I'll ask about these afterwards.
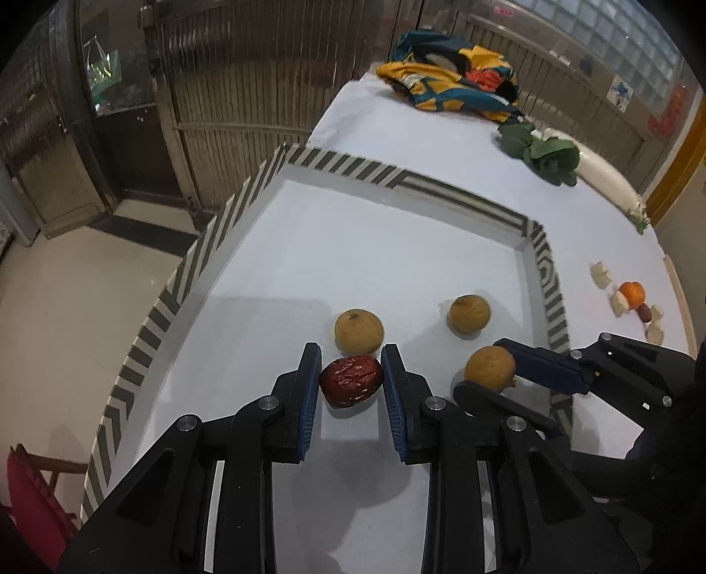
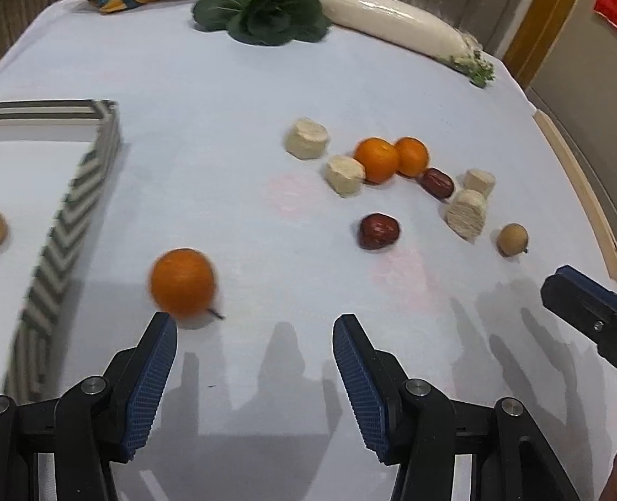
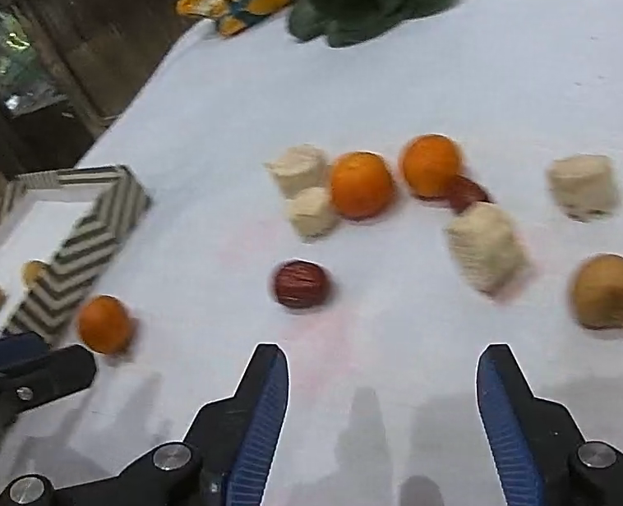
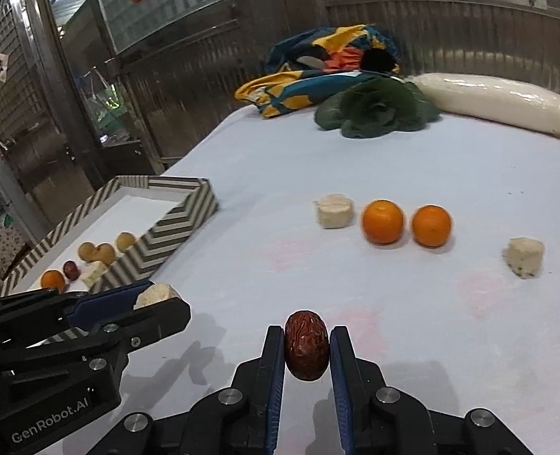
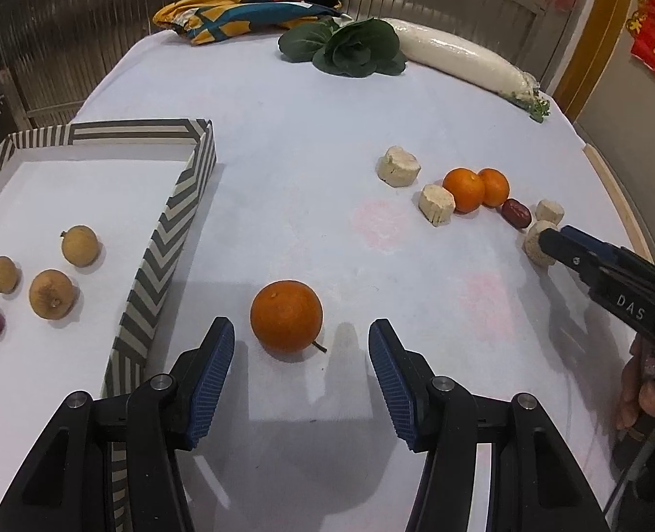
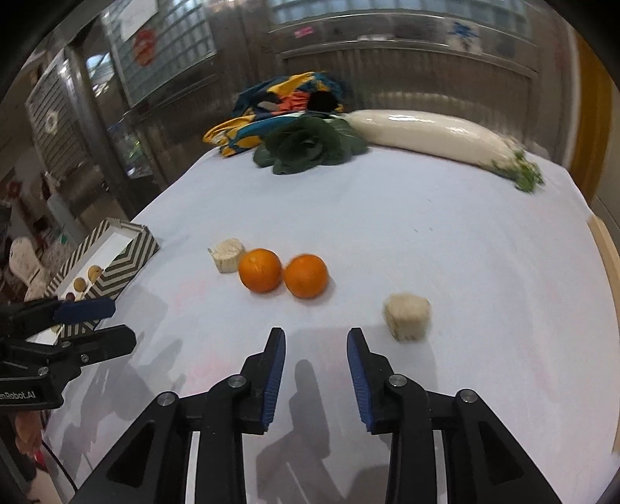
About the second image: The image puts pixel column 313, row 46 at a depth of 35.2 cm.
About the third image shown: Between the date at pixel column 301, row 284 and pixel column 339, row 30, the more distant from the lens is pixel column 339, row 30.
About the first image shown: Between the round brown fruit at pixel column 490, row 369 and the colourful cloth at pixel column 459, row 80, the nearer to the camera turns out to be the round brown fruit.
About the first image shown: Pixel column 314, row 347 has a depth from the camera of 11.6 cm.
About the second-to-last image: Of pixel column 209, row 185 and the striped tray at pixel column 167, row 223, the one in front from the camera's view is the striped tray at pixel column 167, row 223.
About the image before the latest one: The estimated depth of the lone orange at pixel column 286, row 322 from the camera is 11.9 cm.
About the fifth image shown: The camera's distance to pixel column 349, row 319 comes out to 15.3 cm.
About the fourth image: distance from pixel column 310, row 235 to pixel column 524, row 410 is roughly 20.6 cm
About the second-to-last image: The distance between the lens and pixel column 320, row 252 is 17.1 cm.
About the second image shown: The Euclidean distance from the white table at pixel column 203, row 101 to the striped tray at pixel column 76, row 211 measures 14.9 cm.
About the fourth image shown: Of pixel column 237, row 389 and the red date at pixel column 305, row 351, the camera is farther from the red date at pixel column 305, row 351.
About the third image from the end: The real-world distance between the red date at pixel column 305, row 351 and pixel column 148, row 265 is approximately 20.4 cm.
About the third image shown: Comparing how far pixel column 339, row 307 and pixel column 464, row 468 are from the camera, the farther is pixel column 339, row 307.
